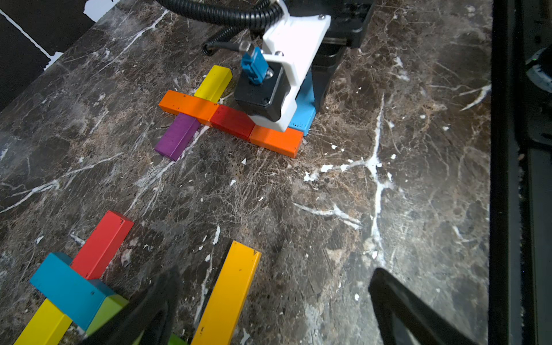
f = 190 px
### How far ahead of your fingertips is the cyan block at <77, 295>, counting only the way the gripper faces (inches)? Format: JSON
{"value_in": 2.1}

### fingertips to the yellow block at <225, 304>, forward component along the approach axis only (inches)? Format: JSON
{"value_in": 1.5}

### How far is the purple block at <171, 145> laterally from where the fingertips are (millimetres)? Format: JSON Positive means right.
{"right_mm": -127}

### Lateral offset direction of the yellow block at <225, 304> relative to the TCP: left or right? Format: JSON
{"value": "left"}

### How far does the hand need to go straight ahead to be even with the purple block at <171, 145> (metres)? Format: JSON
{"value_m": 0.170}

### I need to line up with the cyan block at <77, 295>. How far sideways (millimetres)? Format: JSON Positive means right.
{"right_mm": -189}

